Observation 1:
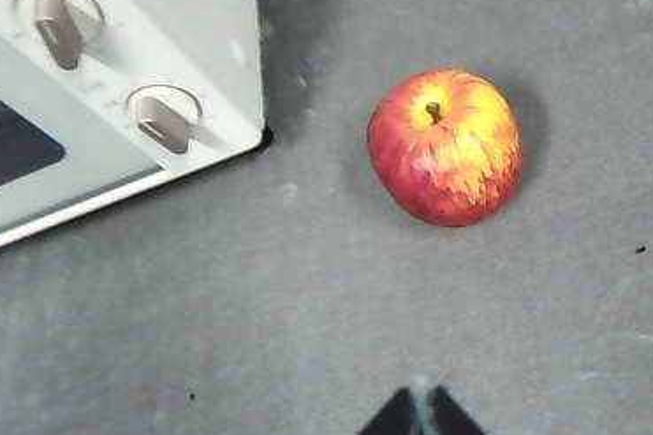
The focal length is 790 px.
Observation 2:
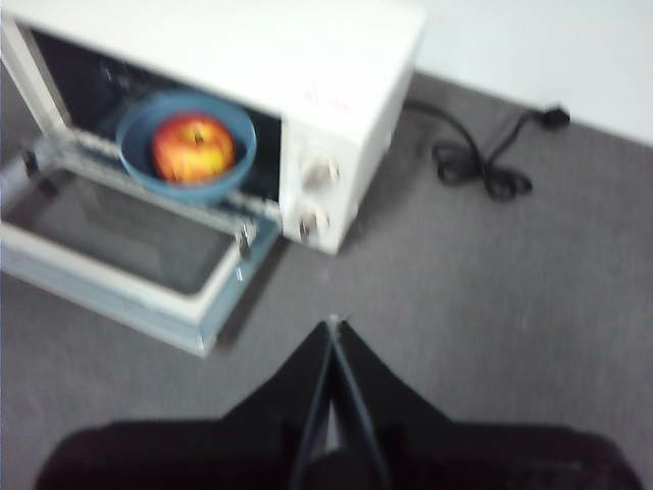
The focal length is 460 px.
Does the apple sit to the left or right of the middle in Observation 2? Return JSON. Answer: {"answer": "left"}
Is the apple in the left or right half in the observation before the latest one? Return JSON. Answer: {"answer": "right"}
